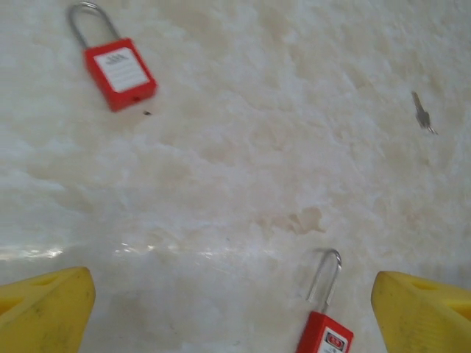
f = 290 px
A curtain is lowered over the photo from its top edge. Which of the padlock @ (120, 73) or the shackle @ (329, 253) gets covered first?
Answer:
the padlock
Nudge the shackle a little leftward in the picture: are the padlock and the shackle then further apart or closer together?
Answer:
closer together
If the robot grabbed the padlock when it meant to grab the small key @ (422, 115), did it err to the right or left?
Answer:
left
Does reaching the padlock with the camera take a longer move than reaching the small key @ (422, 115)?
Answer:
no
To move the shackle onto the spot of the small key @ (422, 115) by the shortest path, which way does it go in the image, right or left?
Answer:
right
